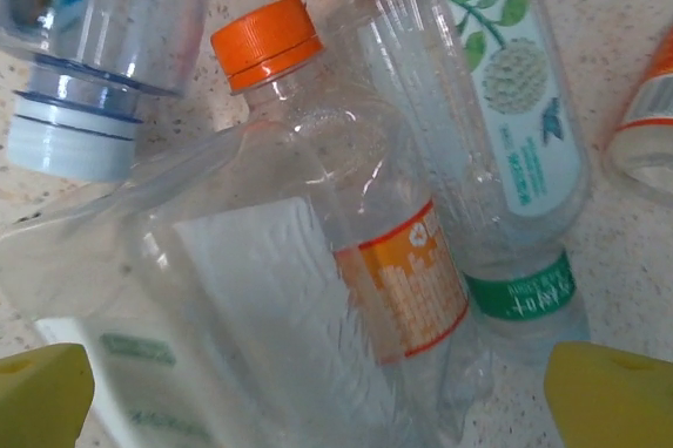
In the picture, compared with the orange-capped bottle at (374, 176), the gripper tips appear lower.
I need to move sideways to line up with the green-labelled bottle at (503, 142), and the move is 6 centimetres right.
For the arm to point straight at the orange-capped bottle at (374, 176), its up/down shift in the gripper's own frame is 2 centimetres up.
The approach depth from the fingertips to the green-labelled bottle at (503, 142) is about 6 centimetres.
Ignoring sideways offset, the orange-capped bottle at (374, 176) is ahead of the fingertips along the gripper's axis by 5 centimetres.
